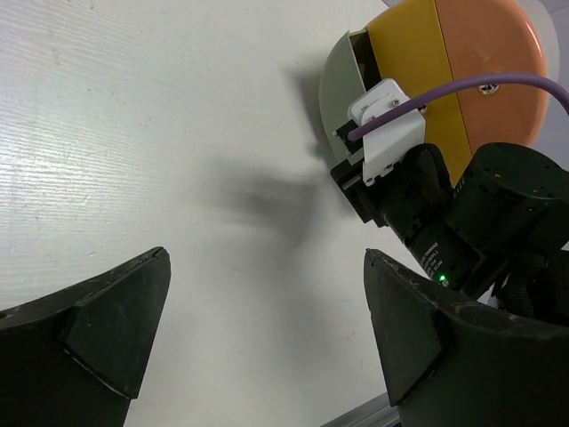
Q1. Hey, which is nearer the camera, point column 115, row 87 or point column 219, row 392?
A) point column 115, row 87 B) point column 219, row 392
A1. A

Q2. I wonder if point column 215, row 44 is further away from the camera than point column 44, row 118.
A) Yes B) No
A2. A

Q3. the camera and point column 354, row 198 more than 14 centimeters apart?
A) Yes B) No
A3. A

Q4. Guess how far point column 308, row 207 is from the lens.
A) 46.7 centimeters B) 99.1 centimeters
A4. A

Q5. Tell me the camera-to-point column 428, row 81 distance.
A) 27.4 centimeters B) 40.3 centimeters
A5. B

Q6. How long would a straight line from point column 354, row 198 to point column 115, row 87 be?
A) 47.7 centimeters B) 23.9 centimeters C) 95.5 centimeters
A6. B

